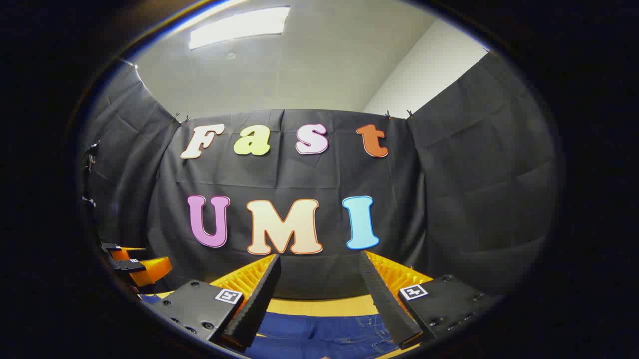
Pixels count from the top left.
What's the range from the camera to point 207,194?
Options: 65.0 centimetres | 118.4 centimetres | 392.8 centimetres | 215.6 centimetres
=> 65.0 centimetres
distance camera point 239,216
Options: 64.9 centimetres | 44.9 centimetres
=> 64.9 centimetres
What is the depth value of point 378,73?
Options: 341.1 centimetres | 156.3 centimetres | 71.7 centimetres
=> 156.3 centimetres
what depth is point 359,277 at
Options: 292.6 centimetres | 139.7 centimetres | 66.7 centimetres | 613.2 centimetres
=> 66.7 centimetres
